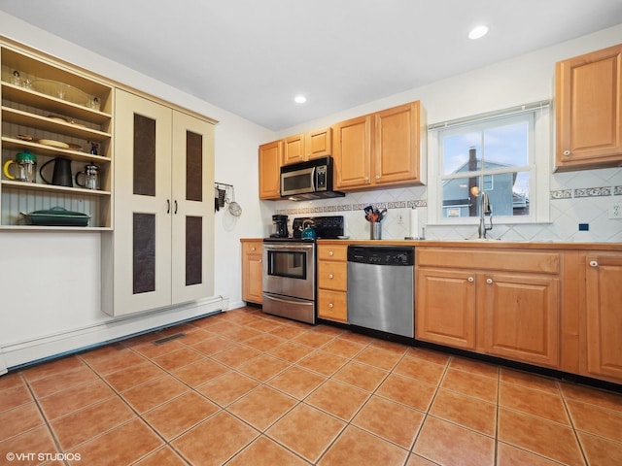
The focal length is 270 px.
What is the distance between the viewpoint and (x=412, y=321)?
223 centimetres

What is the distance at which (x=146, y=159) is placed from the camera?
7.72 ft

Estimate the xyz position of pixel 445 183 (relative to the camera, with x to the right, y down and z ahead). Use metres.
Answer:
(1.38, -0.50, 2.75)

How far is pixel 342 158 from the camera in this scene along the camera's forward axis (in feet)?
9.96

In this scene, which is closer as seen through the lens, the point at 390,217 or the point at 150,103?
the point at 150,103

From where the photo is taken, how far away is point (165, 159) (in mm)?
2473

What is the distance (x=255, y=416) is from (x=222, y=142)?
296cm

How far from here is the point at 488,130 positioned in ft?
8.45

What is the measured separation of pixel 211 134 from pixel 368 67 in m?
1.71

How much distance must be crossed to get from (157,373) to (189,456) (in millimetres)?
887

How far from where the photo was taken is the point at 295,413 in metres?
1.42

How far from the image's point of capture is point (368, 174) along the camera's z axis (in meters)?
2.85

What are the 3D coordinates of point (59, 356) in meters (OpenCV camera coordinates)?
(-1.96, 0.97, 2.09)

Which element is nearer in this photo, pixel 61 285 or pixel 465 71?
pixel 61 285

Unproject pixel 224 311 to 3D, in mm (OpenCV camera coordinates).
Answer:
(-1069, 962, 3291)

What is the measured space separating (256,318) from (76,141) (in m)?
2.34

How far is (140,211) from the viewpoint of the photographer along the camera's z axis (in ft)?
7.54

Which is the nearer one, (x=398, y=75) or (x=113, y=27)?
(x=113, y=27)

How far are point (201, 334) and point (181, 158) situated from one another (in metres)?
1.71

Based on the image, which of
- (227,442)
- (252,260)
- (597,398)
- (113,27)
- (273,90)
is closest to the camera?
(227,442)

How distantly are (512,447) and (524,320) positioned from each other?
35.4 inches

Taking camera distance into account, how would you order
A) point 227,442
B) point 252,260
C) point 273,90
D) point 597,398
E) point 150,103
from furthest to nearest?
point 252,260 > point 273,90 > point 150,103 > point 597,398 > point 227,442

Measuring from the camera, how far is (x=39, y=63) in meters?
1.86
